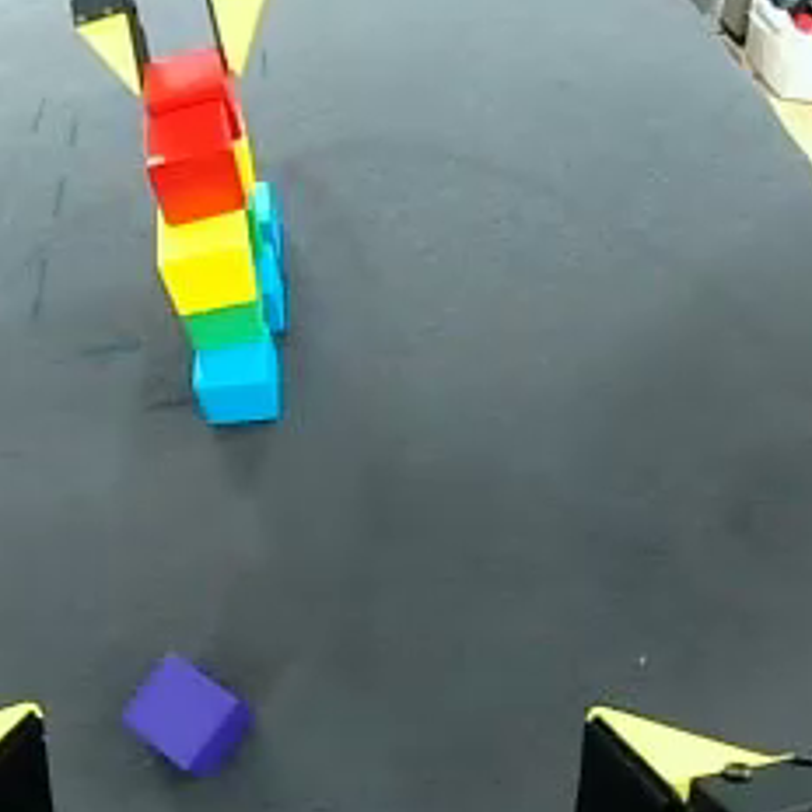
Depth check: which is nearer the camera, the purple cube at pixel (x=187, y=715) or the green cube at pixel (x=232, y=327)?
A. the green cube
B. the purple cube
B. the purple cube

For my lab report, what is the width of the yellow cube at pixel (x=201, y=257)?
3.4 cm

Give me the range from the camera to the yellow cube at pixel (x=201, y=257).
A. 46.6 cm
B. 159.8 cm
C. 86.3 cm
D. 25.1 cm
D. 25.1 cm

